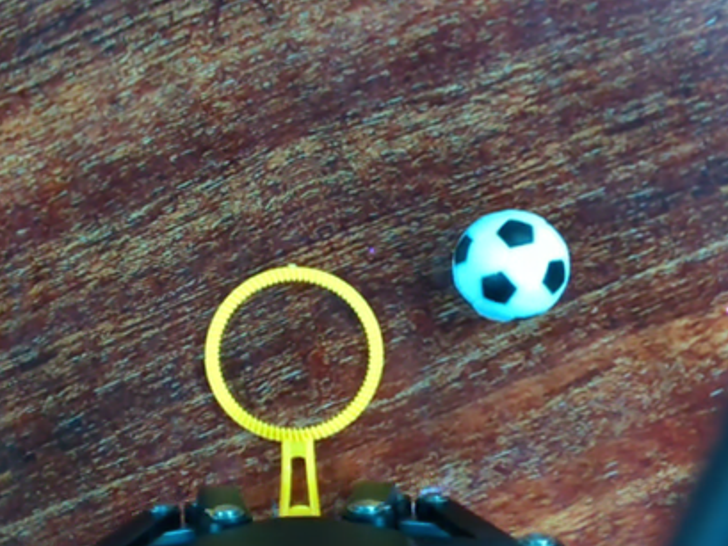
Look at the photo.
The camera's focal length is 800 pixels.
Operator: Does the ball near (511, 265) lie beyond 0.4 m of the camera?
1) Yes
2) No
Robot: 2)
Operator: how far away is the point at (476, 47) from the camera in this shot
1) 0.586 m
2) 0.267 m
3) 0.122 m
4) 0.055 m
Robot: 2)
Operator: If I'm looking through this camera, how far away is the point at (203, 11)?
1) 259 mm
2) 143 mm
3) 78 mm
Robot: 1)
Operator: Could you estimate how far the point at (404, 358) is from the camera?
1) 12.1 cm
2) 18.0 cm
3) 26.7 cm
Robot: 3)
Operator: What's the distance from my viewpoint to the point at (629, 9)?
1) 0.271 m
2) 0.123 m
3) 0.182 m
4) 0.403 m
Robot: 1)
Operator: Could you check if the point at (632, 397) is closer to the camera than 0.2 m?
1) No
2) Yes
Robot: 1)
